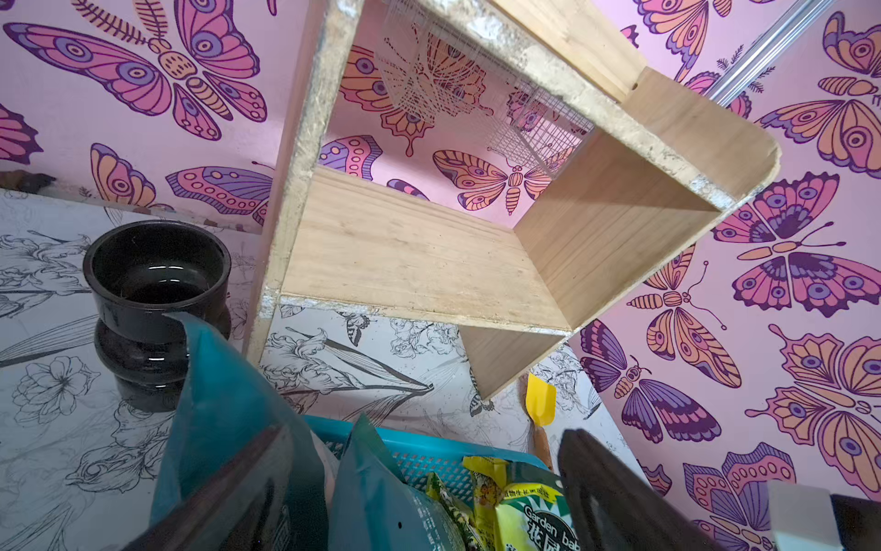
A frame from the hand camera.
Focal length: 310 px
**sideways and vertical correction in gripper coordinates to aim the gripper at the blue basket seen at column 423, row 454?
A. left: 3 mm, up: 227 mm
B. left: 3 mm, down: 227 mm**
B

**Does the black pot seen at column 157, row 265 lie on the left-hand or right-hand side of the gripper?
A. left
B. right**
A

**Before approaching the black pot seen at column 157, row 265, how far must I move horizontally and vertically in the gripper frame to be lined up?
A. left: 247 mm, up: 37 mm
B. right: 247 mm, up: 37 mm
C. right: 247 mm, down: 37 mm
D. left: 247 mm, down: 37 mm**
D

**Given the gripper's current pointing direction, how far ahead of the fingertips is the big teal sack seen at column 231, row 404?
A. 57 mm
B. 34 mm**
B

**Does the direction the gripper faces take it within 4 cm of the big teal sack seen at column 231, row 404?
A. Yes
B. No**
B

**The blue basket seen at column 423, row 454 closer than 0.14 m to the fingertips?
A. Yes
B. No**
B

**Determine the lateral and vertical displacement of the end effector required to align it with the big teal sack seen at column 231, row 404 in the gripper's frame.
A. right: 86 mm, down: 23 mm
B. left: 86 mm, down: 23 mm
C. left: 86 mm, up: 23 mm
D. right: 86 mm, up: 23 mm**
B

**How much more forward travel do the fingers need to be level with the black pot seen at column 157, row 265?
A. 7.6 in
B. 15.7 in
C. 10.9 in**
A

